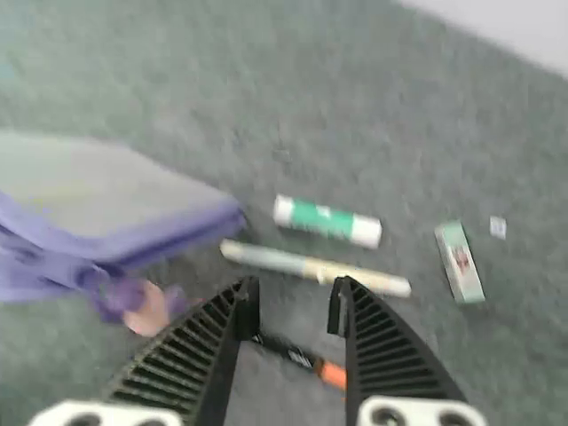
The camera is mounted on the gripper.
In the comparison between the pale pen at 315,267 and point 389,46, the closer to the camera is the pale pen at 315,267.
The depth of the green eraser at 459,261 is 30.8 centimeters.
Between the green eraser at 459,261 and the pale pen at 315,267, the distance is 10.9 centimeters.
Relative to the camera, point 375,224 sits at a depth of 31.7 centimeters.
